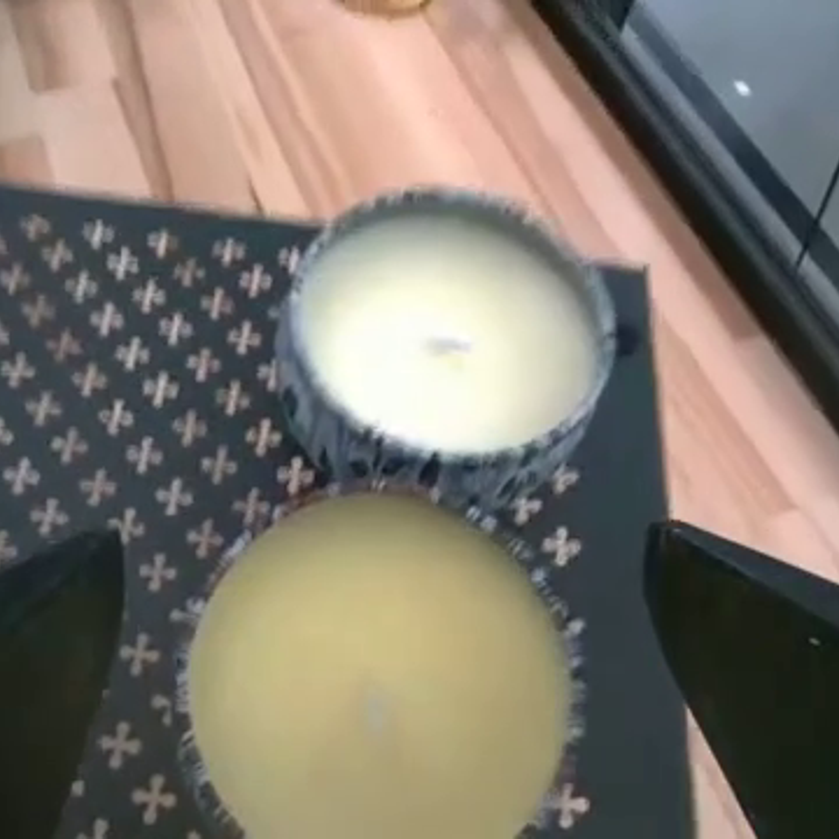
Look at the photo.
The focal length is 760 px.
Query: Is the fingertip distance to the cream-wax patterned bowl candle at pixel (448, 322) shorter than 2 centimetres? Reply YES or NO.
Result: NO
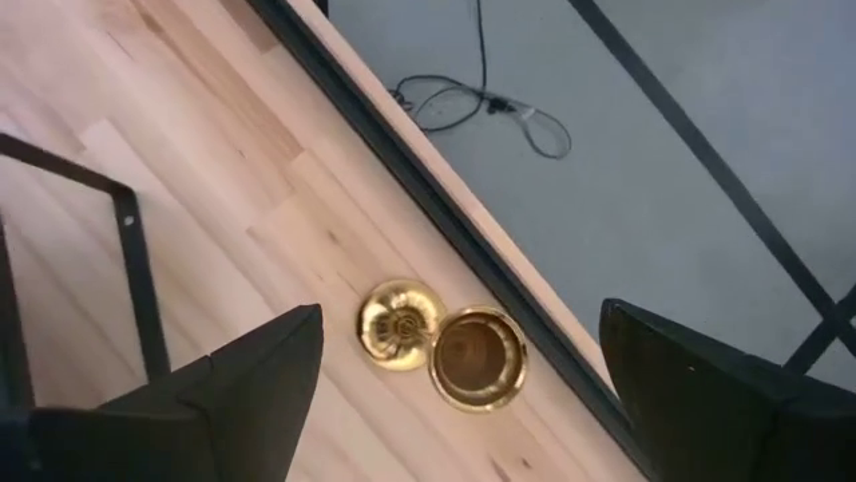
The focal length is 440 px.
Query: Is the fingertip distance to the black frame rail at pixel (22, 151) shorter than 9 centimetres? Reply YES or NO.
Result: NO
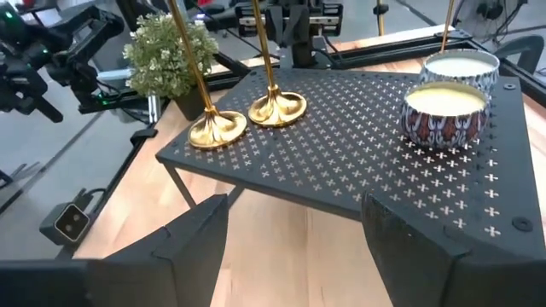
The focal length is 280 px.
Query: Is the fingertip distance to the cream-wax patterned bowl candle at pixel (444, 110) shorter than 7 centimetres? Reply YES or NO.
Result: NO
